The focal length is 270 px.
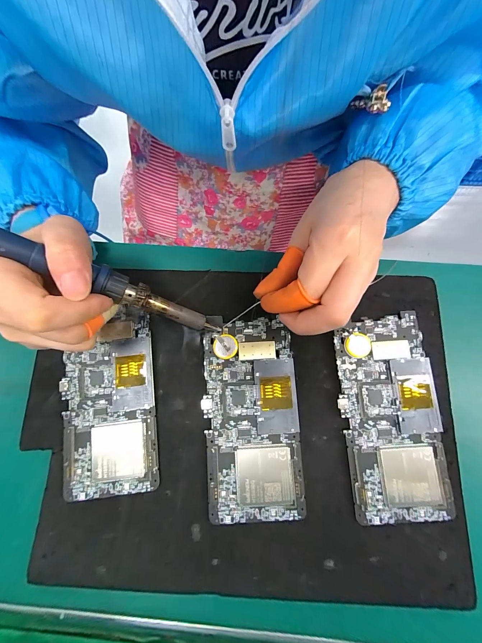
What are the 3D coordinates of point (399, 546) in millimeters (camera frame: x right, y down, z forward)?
(114, 161, 193)

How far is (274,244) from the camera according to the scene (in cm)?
37.4

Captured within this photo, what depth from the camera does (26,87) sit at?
0.22m

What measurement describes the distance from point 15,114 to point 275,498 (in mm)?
368

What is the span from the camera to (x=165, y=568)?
19.6 cm

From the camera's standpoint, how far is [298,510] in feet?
0.65

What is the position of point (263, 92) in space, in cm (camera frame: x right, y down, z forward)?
(1.6, -16.0, 18.9)

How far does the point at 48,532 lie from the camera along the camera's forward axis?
0.20 m

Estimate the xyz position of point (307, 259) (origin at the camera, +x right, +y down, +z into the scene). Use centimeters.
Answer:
(4.1, -3.9, 16.7)

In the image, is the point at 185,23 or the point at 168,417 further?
the point at 168,417

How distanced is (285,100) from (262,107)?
0.02 m

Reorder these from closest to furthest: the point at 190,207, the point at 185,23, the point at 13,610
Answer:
the point at 185,23 < the point at 13,610 < the point at 190,207

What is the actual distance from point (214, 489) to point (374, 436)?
12.8cm

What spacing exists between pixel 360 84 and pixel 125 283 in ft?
0.68

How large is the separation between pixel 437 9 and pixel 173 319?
0.807 feet

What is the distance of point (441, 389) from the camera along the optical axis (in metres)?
0.21

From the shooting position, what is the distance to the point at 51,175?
235mm

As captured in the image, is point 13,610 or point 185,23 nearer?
point 185,23

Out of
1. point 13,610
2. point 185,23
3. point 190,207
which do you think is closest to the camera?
point 185,23

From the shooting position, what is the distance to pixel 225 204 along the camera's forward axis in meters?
0.32

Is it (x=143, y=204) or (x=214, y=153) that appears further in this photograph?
(x=143, y=204)

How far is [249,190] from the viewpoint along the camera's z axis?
306 millimetres

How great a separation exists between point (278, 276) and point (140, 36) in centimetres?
18.2
